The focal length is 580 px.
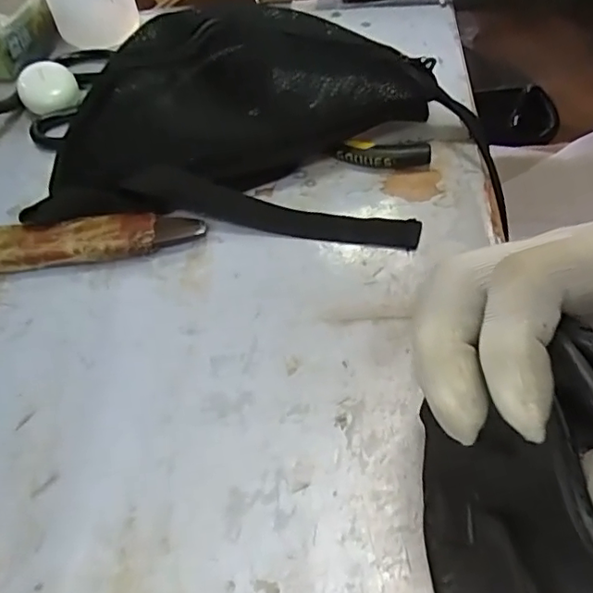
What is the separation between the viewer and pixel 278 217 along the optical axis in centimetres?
40.0

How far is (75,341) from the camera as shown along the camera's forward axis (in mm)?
363

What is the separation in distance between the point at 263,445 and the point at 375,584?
3.35 inches

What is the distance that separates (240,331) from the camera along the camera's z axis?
0.350 m

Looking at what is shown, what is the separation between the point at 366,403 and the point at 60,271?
22.4 centimetres

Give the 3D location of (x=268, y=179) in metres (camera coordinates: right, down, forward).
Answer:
(-0.019, -0.086, 0.432)

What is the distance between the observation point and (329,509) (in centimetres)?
27.9

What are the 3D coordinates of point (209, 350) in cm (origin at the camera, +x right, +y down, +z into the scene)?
(-4.9, 3.1, 34.4)

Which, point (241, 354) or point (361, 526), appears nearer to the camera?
point (361, 526)

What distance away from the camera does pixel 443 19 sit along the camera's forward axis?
1.826 feet

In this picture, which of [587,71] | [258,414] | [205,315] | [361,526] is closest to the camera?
[361,526]

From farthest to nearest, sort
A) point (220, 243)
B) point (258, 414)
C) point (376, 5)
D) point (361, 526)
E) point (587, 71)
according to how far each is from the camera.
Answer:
point (587, 71), point (376, 5), point (220, 243), point (258, 414), point (361, 526)

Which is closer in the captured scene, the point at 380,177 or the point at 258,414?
the point at 258,414

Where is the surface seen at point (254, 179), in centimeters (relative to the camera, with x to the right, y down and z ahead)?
(-2.9, -8.6, 43.0)

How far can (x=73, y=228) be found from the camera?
39.8 cm

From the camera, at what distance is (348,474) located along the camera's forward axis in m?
0.288

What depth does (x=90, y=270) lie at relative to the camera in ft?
1.298

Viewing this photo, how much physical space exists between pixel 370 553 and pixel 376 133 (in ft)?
1.018

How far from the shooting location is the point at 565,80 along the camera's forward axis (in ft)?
3.531

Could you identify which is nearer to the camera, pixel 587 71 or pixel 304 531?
pixel 304 531

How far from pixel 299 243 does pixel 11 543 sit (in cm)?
22.6

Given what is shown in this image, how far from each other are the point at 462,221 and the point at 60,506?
0.946ft

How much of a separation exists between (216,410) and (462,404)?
6.58 inches
